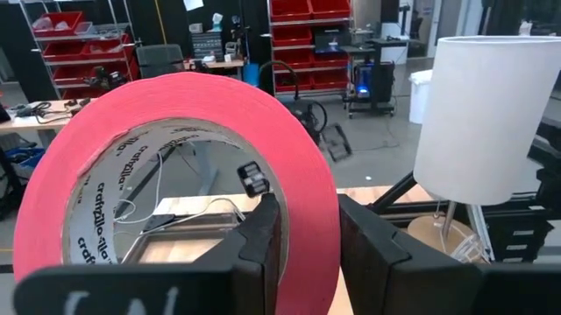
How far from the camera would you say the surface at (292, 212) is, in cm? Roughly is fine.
9 cm.
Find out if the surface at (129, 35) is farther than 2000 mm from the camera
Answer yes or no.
Yes.
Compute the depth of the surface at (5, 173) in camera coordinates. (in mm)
2322 mm.
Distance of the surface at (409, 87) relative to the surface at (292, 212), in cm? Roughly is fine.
525 cm.
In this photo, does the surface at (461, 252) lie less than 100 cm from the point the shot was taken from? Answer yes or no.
Yes.
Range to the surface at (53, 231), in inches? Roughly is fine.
4 in.
